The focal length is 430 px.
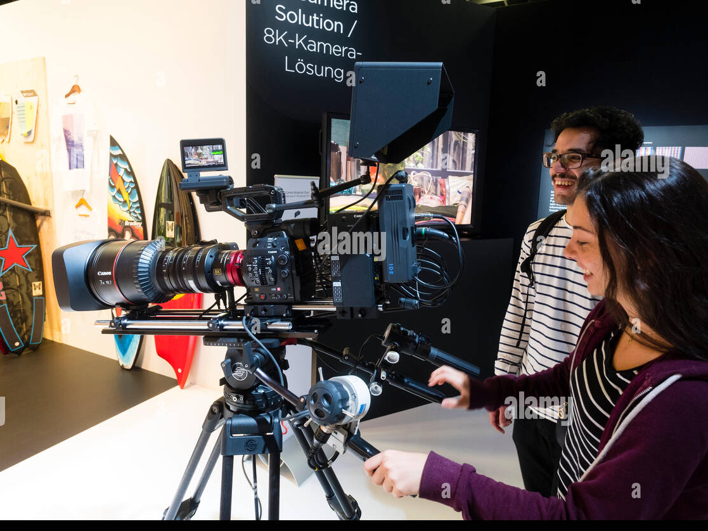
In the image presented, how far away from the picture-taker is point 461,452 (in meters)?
2.41

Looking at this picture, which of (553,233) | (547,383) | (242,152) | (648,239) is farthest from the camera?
(242,152)

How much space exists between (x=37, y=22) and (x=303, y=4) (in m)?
2.25

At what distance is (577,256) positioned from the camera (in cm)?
88

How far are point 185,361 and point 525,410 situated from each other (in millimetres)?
2347

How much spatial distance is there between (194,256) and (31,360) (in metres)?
2.88

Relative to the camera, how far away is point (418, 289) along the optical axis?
1.33 m

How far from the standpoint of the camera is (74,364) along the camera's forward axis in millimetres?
3195

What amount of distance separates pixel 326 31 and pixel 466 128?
1139 millimetres

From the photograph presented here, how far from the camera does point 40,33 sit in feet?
10.6

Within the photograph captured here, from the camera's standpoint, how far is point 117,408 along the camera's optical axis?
8.62 feet

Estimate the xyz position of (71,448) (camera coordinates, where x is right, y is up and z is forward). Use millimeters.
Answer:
(-1474, -959, 2206)

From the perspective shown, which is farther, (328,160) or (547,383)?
(328,160)

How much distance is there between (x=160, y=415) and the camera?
8.44ft

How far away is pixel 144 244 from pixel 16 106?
124 inches

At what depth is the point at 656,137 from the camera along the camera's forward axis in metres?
2.81

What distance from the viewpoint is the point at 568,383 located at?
43.8 inches

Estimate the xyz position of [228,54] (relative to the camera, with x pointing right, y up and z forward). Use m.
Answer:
(-0.71, 1.20, 2.44)

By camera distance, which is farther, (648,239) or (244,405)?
(244,405)

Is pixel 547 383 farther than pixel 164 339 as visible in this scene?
No

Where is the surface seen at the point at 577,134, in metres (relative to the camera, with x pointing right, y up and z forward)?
(0.73, 0.43, 1.42)

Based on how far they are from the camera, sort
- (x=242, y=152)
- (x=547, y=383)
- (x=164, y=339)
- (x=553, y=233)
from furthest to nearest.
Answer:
(x=164, y=339) > (x=242, y=152) > (x=553, y=233) > (x=547, y=383)

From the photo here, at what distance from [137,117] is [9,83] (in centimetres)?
144
